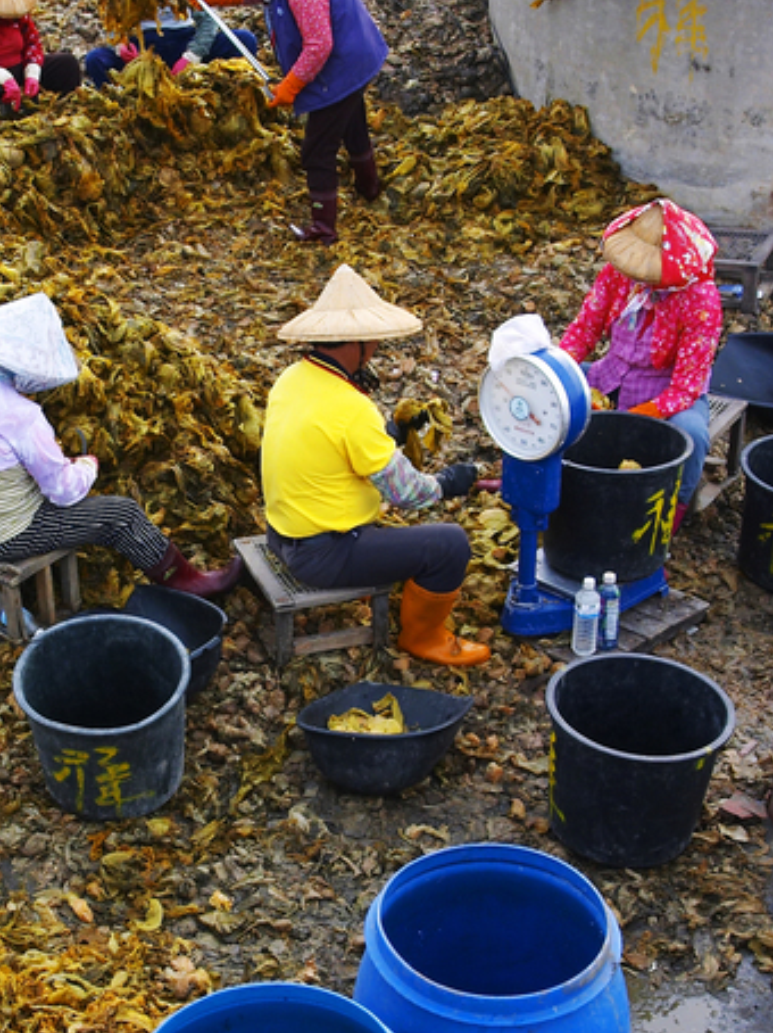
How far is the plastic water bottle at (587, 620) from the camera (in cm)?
629.7
